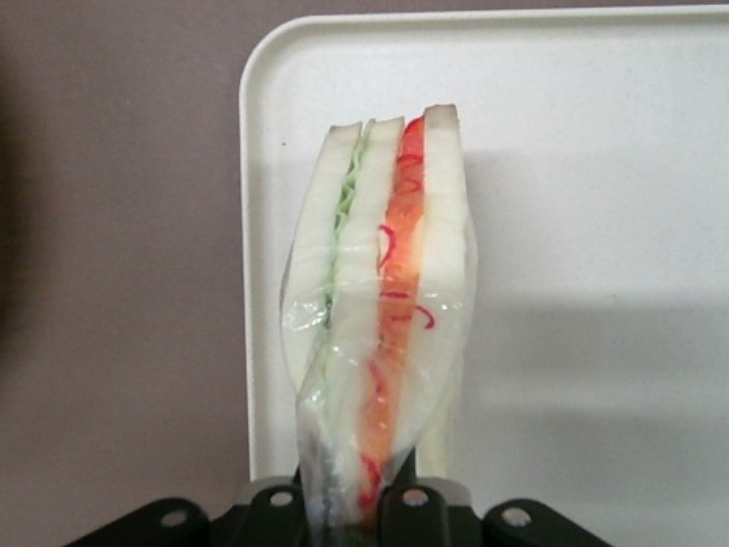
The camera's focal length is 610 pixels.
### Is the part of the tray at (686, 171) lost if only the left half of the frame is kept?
Yes

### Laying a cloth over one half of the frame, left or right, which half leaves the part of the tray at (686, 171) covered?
Right

